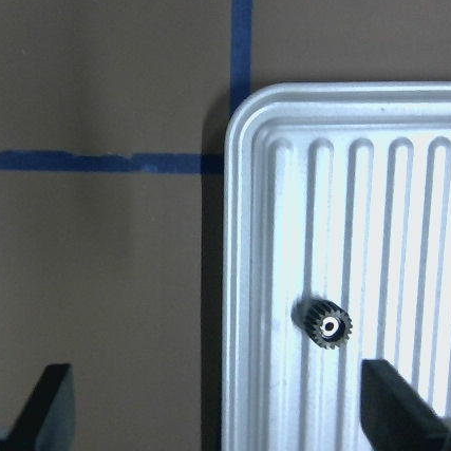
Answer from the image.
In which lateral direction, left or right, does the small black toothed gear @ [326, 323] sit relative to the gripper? right
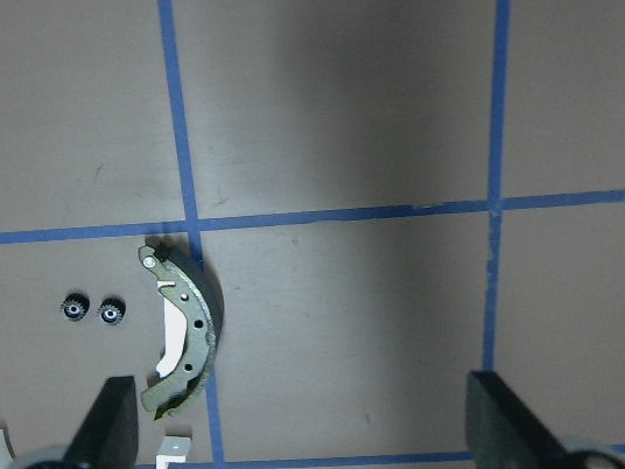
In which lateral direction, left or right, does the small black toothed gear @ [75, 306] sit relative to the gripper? left
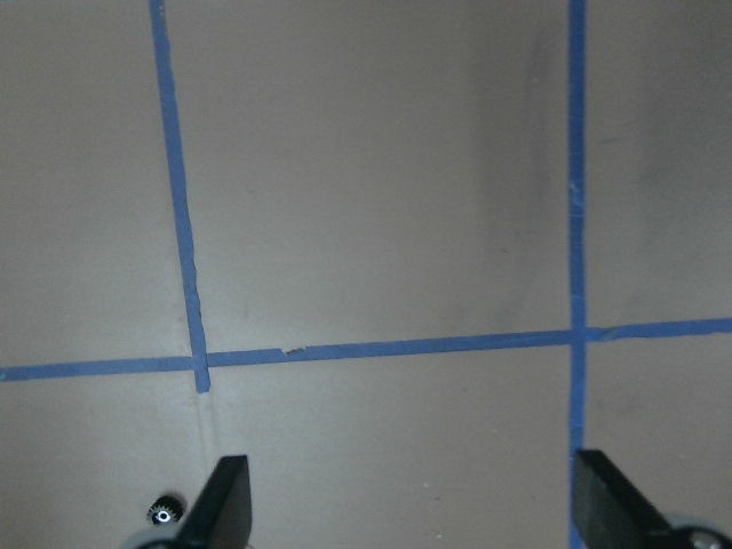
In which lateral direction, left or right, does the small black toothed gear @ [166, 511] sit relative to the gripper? left
